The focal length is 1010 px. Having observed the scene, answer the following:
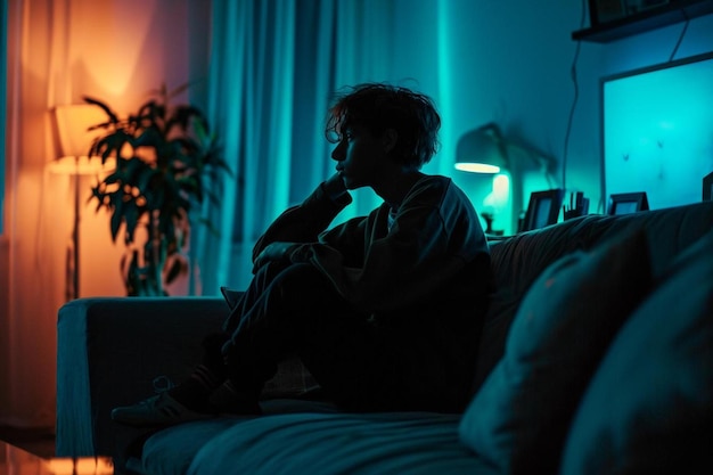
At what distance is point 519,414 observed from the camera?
1164 millimetres

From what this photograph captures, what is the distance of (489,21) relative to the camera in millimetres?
4137

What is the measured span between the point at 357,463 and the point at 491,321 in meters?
0.72

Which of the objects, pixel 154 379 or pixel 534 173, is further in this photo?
pixel 534 173

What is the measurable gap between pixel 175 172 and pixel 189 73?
660 millimetres

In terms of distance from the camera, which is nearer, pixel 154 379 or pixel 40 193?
pixel 154 379

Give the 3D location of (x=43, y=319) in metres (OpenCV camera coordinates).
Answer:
(-1.42, 0.37, 4.59)

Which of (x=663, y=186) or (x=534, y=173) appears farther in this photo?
(x=534, y=173)

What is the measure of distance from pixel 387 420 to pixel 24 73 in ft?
10.9

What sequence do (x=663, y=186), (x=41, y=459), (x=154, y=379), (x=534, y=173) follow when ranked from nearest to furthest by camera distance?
(x=41, y=459)
(x=154, y=379)
(x=663, y=186)
(x=534, y=173)

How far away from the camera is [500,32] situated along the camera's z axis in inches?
160

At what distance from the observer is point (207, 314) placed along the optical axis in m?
2.42

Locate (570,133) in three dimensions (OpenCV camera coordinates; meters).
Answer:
(0.78, -0.38, 3.69)

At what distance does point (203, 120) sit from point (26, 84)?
2.62ft

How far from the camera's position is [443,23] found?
4418 millimetres

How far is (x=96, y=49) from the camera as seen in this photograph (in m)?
4.77

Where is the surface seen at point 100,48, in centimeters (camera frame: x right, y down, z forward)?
(-121, -90, 478)

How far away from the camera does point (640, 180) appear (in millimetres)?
3328

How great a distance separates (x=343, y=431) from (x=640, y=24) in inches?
84.2

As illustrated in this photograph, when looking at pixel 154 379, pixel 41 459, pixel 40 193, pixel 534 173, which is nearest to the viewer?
pixel 41 459

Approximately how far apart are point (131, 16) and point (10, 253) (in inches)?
50.6

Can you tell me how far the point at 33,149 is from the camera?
4539 millimetres

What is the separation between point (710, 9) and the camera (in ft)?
10.3
